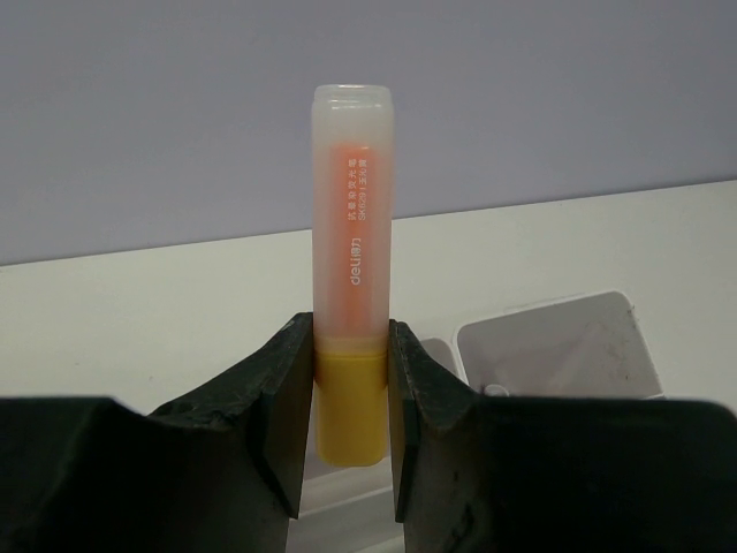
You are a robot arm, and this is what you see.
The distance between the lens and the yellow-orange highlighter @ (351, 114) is 119 mm.
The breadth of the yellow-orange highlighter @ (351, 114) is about 22 mm.
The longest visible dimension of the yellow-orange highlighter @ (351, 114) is 110 mm.
